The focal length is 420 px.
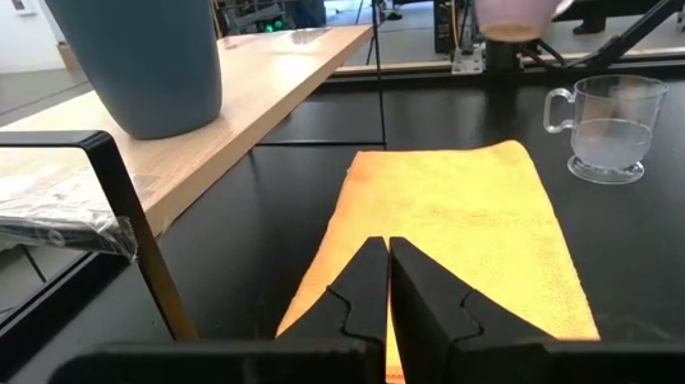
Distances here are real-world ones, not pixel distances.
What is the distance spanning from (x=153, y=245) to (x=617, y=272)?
0.294 meters

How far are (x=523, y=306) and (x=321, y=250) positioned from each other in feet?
0.514

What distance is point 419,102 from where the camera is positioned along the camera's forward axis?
632mm

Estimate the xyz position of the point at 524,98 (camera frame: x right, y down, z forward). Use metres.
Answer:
(0.263, -0.135, 0.590)

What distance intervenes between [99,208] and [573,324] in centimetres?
25.7

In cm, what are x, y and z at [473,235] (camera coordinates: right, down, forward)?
(10.6, 3.5, 33.3)

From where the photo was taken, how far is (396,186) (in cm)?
41.5

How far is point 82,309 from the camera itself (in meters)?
0.327

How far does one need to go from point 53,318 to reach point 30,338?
19mm

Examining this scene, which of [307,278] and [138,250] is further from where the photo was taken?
[307,278]

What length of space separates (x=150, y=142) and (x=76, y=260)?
0.704 feet

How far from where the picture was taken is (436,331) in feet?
0.210

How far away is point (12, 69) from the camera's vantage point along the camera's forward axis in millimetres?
4641

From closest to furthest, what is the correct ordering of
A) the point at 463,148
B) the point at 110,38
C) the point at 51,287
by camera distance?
1. the point at 110,38
2. the point at 51,287
3. the point at 463,148

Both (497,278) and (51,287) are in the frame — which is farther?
(51,287)

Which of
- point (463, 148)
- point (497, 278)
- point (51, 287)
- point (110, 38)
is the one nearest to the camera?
point (110, 38)

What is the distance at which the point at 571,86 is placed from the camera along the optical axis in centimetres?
61.2

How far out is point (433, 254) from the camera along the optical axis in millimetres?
319

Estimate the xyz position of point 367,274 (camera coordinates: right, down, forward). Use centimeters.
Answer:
(0.5, 1.6, 8.1)

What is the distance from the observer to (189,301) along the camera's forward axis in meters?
0.318

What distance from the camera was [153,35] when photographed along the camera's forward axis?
0.189 metres

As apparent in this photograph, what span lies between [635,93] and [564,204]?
4.94 inches

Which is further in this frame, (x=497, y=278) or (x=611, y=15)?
(x=611, y=15)
